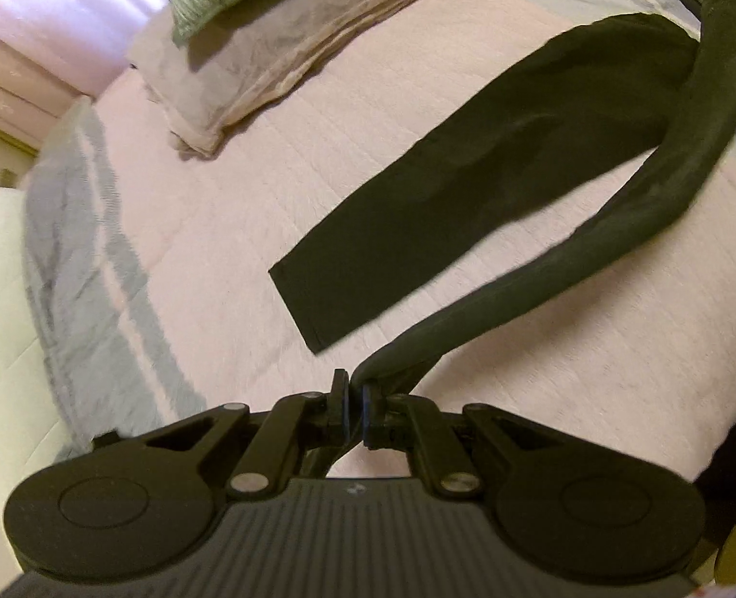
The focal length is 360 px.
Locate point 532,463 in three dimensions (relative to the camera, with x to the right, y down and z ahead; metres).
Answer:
(0.035, 0.035, 0.064)

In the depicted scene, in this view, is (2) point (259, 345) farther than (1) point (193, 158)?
No

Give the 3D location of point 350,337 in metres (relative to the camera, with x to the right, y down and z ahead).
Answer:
(-0.020, 0.044, 0.408)

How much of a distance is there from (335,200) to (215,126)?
0.29 m

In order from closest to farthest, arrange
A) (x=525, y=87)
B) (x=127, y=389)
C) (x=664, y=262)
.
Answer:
1. (x=664, y=262)
2. (x=525, y=87)
3. (x=127, y=389)

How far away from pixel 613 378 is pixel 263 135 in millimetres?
598

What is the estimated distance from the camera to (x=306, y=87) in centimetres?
52.2

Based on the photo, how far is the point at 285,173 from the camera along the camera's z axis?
0.49 metres

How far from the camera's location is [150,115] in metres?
0.66

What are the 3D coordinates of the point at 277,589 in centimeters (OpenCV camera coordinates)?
(-1.3, 4.1, 3.7)

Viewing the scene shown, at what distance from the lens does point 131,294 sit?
0.56m

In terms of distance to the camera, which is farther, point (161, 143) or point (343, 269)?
point (161, 143)

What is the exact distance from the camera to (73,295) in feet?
1.93

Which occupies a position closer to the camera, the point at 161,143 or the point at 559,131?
the point at 559,131

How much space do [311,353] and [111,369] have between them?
0.43 m

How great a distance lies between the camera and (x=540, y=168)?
368 millimetres

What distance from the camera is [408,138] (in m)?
0.44

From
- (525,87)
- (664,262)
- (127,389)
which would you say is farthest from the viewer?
(127,389)

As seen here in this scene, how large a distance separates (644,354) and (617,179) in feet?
0.69

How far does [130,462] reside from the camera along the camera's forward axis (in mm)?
59

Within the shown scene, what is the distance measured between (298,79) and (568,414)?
627 millimetres

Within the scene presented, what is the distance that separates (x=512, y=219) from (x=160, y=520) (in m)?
0.40

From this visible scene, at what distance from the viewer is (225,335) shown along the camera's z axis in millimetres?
468
